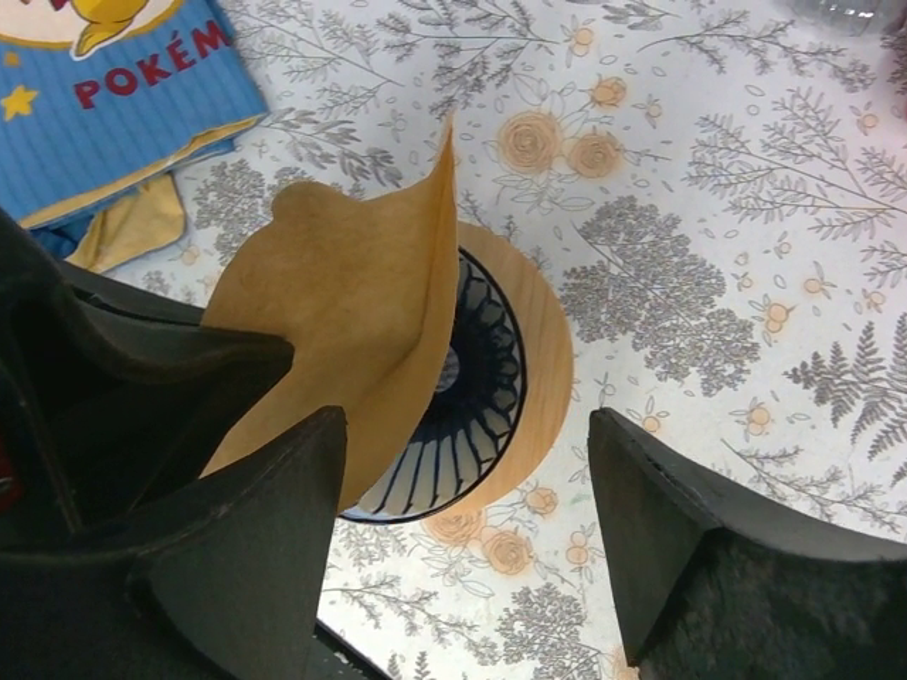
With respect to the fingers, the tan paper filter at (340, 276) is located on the left.
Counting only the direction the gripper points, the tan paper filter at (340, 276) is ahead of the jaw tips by four centimetres.
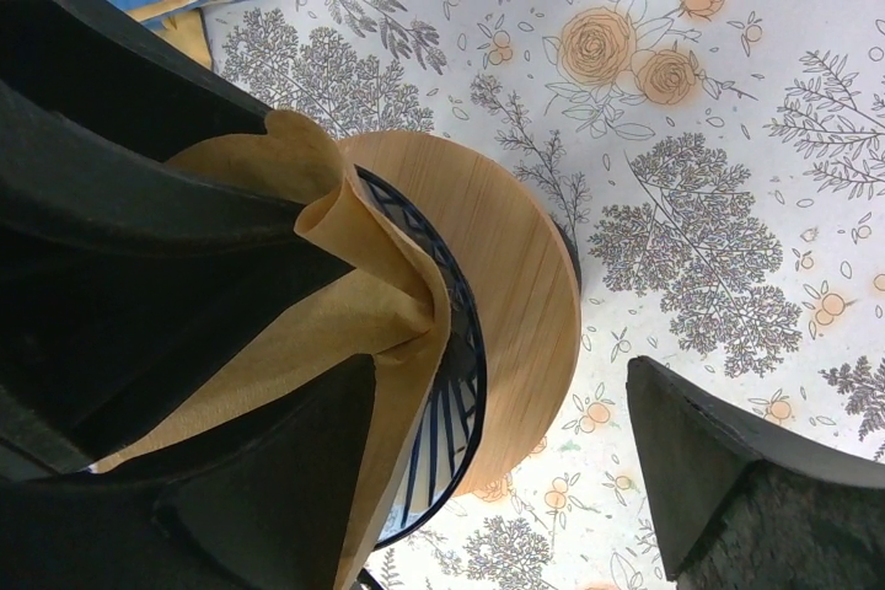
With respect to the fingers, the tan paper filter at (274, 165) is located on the left.
